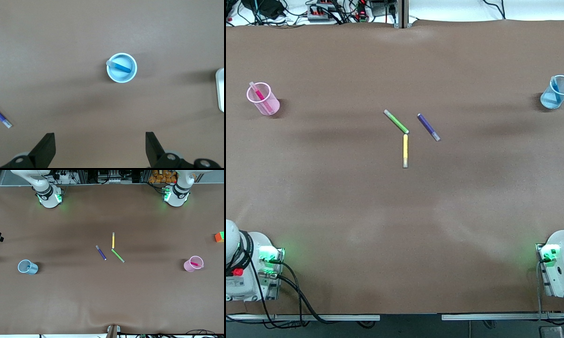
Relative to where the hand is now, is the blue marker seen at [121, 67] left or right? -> right
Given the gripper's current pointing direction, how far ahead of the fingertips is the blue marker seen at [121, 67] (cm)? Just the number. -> 36.7
